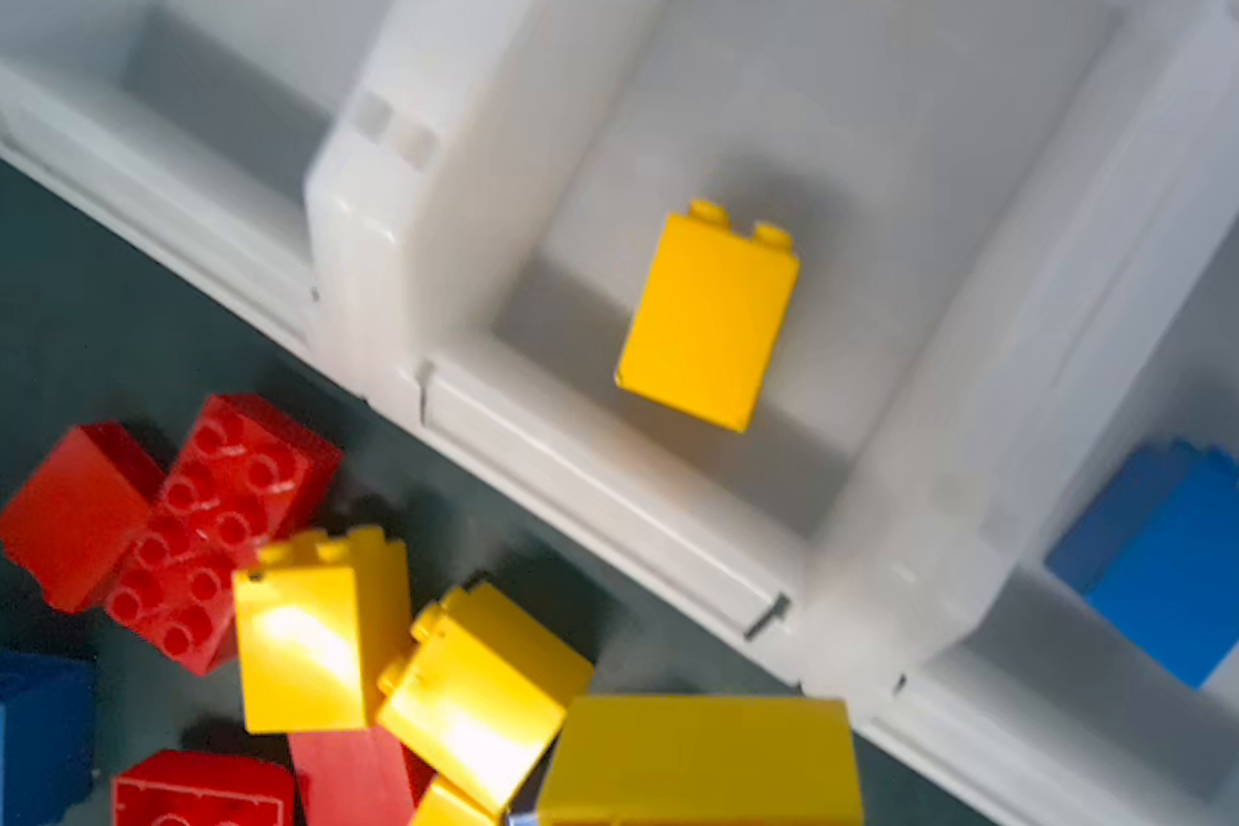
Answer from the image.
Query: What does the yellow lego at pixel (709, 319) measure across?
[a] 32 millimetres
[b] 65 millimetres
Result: a
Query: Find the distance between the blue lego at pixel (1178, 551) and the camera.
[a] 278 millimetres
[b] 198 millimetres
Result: b
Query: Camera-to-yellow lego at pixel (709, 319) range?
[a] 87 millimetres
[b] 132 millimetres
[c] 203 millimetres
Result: c
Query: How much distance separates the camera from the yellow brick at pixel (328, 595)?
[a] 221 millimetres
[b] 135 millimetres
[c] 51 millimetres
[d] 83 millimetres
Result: a
